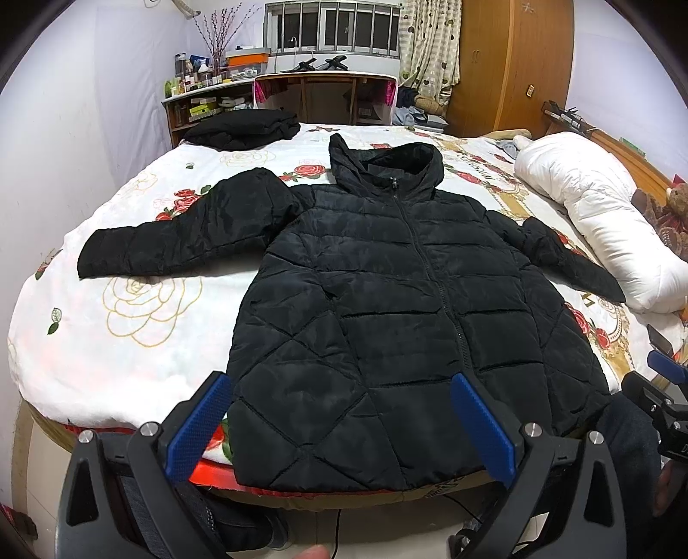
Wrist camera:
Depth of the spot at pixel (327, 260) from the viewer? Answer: 35.3 centimeters
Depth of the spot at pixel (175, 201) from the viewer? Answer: 50.1 centimeters
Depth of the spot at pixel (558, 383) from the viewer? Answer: 22.8 centimeters
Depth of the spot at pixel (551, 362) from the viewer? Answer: 25.3 centimeters
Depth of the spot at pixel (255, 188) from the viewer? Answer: 38.4 centimeters
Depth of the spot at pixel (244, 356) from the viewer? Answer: 25.1 centimeters
